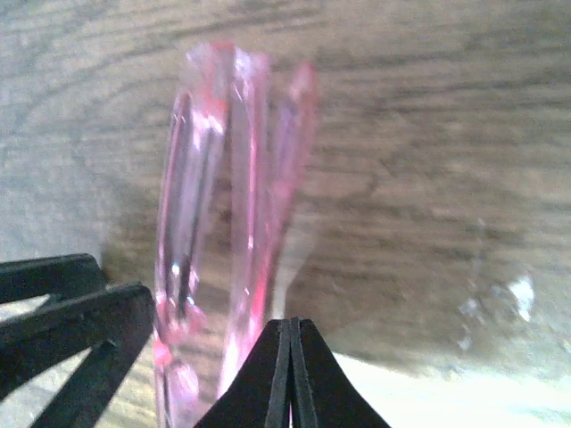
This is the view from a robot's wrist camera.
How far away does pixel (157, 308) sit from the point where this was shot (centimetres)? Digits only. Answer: 11.5
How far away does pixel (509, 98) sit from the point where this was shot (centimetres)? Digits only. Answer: 6.9
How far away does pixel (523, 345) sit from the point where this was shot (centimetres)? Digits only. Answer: 8.1
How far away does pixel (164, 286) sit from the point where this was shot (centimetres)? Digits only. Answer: 11.2
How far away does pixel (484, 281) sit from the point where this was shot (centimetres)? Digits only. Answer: 8.0
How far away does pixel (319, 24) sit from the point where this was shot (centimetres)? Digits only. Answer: 7.6
